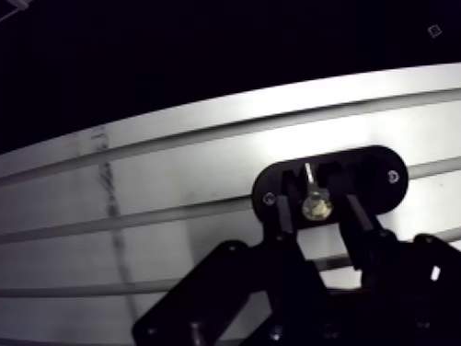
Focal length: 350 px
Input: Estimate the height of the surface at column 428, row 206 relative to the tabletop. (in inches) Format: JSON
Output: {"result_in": 0.0}
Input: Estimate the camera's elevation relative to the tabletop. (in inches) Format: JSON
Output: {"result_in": 9.2}
